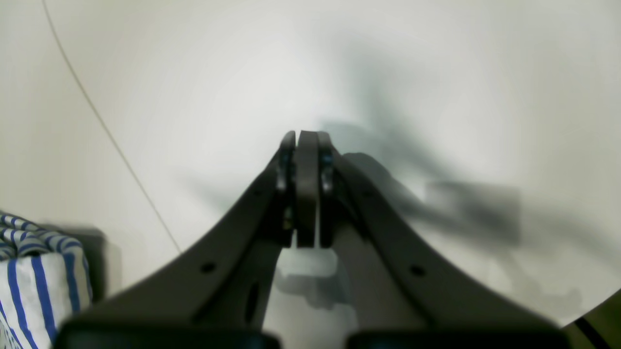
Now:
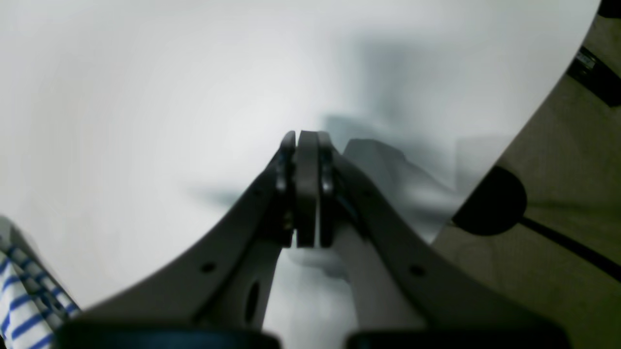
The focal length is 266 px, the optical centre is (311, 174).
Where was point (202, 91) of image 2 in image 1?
[432, 27]
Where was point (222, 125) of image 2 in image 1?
[436, 74]
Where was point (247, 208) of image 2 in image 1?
on the gripper
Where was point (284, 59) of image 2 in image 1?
[548, 33]
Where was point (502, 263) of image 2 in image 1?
hidden
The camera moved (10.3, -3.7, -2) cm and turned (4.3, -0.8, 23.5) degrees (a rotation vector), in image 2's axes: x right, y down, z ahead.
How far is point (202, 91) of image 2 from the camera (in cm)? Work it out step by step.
In image 1: (432, 27)
Lens distortion: small
Corrected for the turn = (432, 27) rotated by (-4.3, 0.8, -23.5) degrees = (369, 16)
Shift in x = 369 − 202 = 167 px
Pixels from centre = 369 − 311 = 58 px
Depth = (focal length × move right − pixels from centre × move ahead) / shift = (266 × 10.3 − 58 × (-2)) / 167 = (2739.8 − (-116)) / 167 = 2855.8 / 167 = 17.1 cm
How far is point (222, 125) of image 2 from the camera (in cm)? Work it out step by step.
In image 1: (436, 74)
Lens distortion: small
Corrected for the turn = (436, 74) rotated by (-4.3, 0.8, -23.5) degrees = (391, 54)
Shift in x = 391 − 222 = 169 px
Pixels from centre = 391 − 311 = 80 px
Depth = (focal length × move right − pixels from centre × move ahead) / shift = (266 × 10.3 − 80 × (-2)) / 169 = (2739.8 − (-160)) / 169 = 2899.8 / 169 = 17.2 cm
